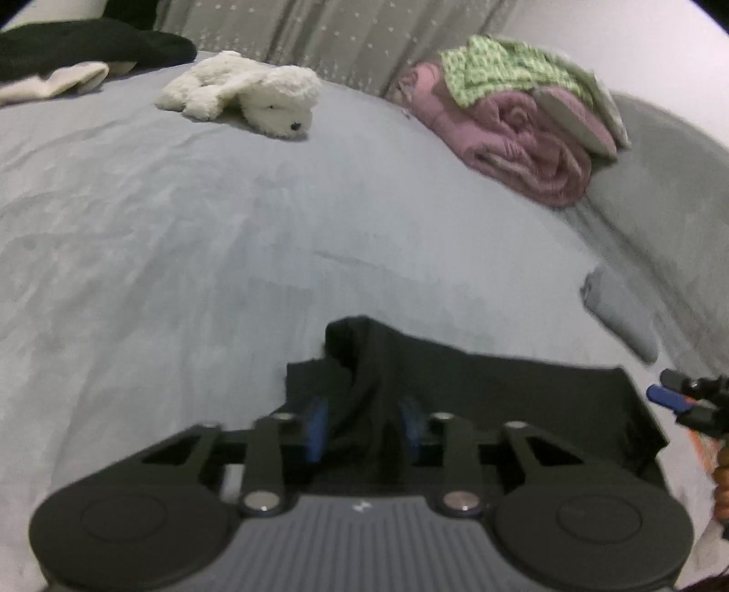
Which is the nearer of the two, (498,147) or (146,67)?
(146,67)

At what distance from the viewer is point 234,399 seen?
0.164 meters

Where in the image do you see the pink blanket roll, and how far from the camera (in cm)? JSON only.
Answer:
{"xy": [514, 136], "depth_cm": 82.8}

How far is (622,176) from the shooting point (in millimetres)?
818

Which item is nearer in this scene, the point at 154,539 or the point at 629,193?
the point at 154,539

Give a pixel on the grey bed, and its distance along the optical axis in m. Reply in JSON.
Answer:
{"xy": [182, 227], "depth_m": 0.231}

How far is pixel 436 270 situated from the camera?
13.62 inches

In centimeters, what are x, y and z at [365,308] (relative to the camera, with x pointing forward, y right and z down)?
(25.5, 0.3, -0.9)

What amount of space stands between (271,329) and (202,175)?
203mm

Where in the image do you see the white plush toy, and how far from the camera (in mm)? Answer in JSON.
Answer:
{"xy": [246, 91], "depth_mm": 388}

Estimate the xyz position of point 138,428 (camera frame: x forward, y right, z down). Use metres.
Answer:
(0.129, -0.104, 0.050)

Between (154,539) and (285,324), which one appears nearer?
(154,539)

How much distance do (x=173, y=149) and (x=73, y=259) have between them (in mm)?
208

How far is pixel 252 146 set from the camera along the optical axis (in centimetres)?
38.5

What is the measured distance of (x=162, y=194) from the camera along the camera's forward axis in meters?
0.248

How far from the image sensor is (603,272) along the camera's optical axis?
1.799 feet

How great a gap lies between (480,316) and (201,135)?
39.9 cm

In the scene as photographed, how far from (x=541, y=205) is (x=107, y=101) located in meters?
1.173

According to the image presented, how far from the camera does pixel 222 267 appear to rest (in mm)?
222

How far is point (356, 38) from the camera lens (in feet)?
5.300

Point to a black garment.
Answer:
(478,391)
